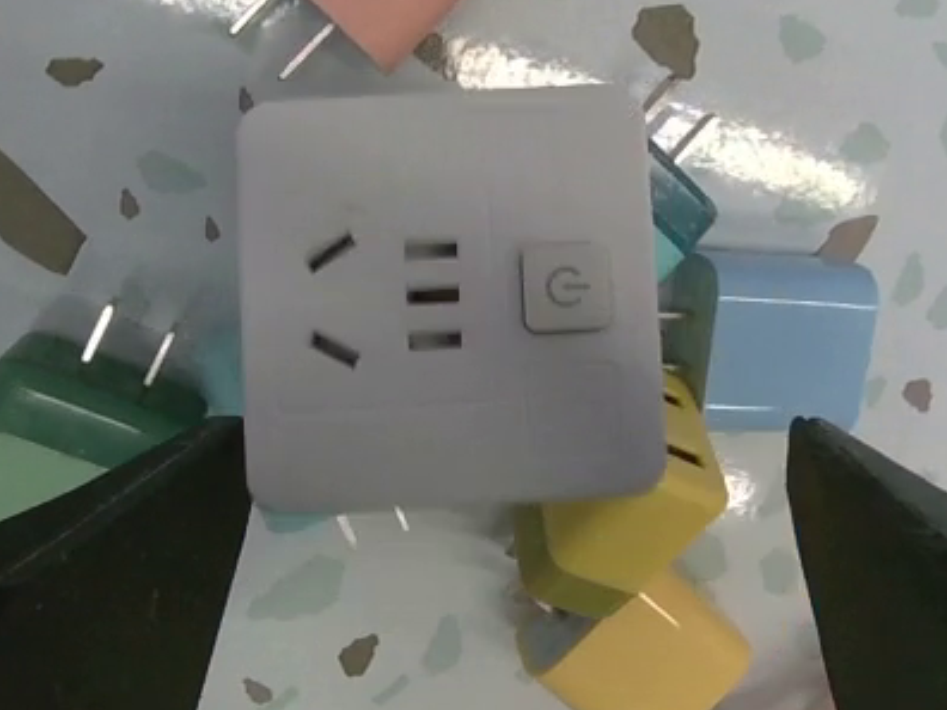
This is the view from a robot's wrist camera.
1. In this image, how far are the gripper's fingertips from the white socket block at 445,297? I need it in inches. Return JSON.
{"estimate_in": 1.5}
